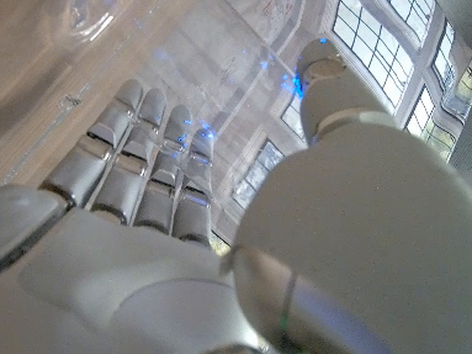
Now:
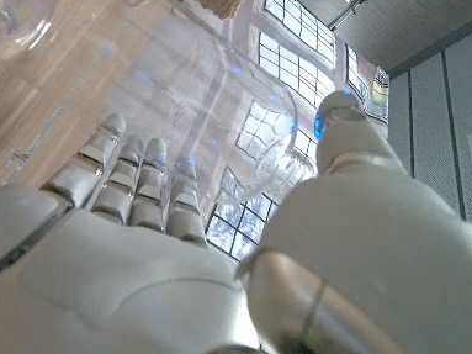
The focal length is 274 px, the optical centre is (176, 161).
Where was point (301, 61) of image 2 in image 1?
[383, 31]
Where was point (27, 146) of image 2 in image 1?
[79, 89]
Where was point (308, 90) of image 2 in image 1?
[381, 69]
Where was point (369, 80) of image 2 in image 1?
[459, 69]
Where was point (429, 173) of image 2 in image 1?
out of view
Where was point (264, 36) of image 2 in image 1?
out of view
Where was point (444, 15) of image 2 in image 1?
out of view
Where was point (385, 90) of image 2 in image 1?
out of view
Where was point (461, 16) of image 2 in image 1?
out of view
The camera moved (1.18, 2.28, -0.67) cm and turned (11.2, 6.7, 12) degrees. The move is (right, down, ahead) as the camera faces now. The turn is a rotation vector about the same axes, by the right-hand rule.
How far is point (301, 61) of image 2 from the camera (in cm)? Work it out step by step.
In image 1: (383, 31)
Lens distortion: small, but non-square pixels can throw off triangulation
Estimated depth ≈ 88.1 cm
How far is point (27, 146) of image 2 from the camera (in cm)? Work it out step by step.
In image 1: (79, 89)
Lens distortion: small, but non-square pixels can throw off triangulation
Estimated depth ≈ 24.1 cm
